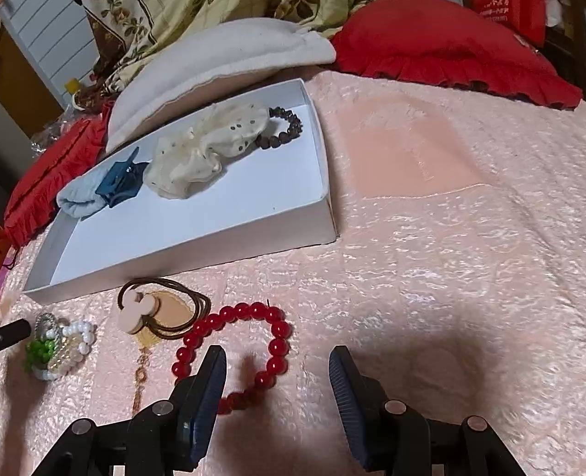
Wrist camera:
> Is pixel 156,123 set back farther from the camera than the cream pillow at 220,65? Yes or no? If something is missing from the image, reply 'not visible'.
Yes.
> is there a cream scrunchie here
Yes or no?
Yes.
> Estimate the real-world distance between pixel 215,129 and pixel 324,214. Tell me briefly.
Approximately 6.0 inches.
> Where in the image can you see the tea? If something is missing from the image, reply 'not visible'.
not visible
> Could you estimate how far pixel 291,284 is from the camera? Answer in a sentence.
It's roughly 6.1 inches from the lens.
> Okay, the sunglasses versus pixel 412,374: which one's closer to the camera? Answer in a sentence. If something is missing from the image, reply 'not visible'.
not visible
